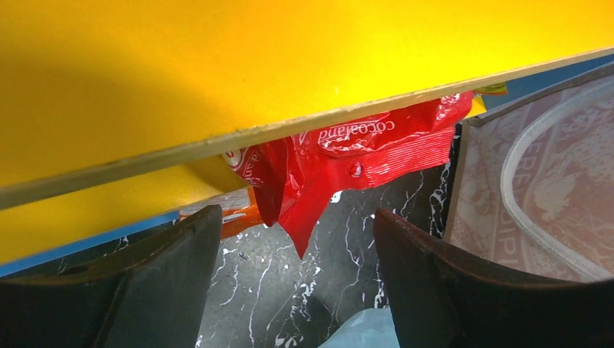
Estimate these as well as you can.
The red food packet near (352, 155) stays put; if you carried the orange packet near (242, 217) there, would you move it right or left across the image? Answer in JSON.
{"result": "right"}
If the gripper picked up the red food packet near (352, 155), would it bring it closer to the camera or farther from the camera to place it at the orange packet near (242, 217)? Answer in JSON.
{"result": "farther"}
